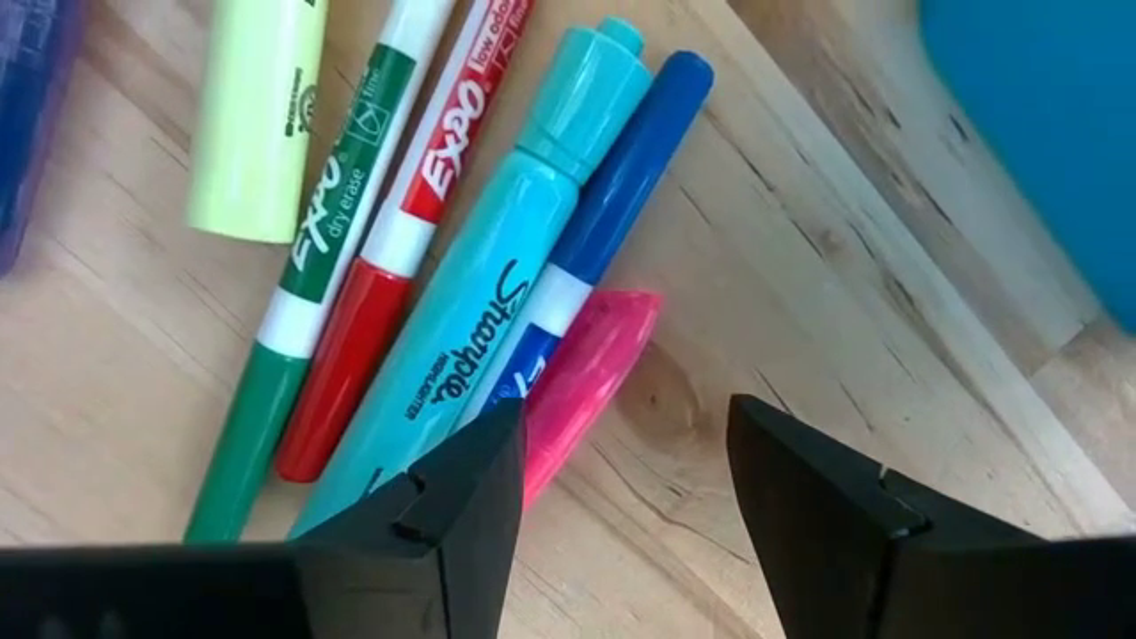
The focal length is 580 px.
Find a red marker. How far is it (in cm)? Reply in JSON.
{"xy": [382, 302], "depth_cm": 10.9}
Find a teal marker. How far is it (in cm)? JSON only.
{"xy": [489, 320], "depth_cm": 10.3}
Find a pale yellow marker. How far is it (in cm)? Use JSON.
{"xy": [258, 116], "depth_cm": 9.9}
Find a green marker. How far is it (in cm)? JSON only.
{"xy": [293, 329], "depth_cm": 10.9}
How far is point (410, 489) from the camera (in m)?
0.070
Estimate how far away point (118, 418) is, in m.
0.116
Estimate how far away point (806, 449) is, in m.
0.080
